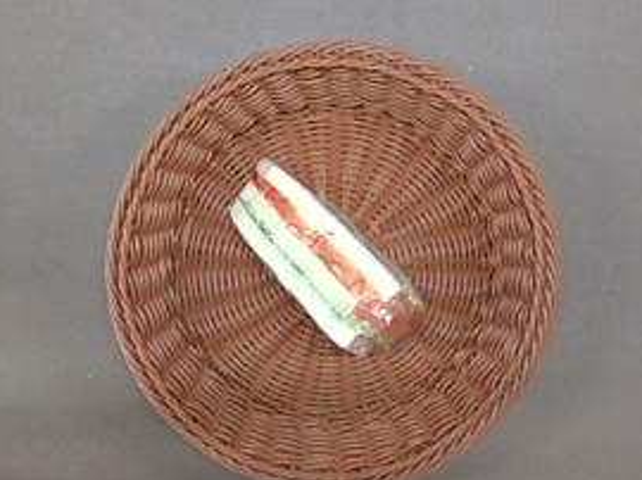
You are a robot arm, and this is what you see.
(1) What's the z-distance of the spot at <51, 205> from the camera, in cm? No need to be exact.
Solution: 63 cm
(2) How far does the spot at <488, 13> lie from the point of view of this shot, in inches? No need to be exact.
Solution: 25 in
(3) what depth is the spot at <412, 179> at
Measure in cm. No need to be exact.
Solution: 62 cm
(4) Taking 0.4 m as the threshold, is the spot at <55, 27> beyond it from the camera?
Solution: yes
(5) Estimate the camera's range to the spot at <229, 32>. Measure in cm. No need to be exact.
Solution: 62 cm
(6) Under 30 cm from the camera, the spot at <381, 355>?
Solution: no
